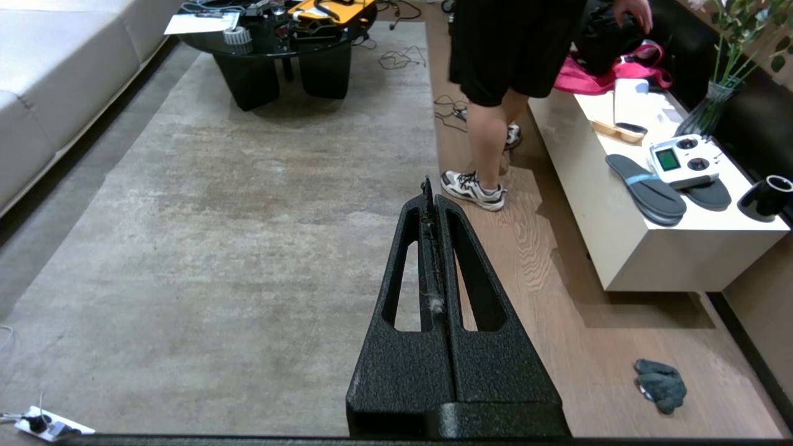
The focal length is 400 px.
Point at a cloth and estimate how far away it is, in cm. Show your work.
Pixel: (661, 386)
Opposite edges: (644, 397), (674, 367)
Apparent size = √((674 − 644)² + (397 − 367)²) = 42 px
Physical size ≈ 11.8 cm
Depth = focal length × physical size / apparent size = 400 × 11.8 / 42 = 112.4 cm
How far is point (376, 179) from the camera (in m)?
1.722
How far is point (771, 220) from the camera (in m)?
1.056
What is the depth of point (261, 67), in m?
1.922
